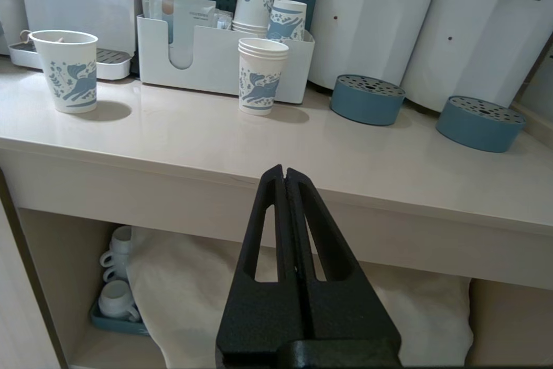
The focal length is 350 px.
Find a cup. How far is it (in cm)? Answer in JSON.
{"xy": [64, 48], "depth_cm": 39.6}
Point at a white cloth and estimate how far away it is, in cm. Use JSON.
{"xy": [181, 266], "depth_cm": 67.3}
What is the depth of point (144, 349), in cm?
70.5
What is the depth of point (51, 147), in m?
0.38
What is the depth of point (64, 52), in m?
0.40
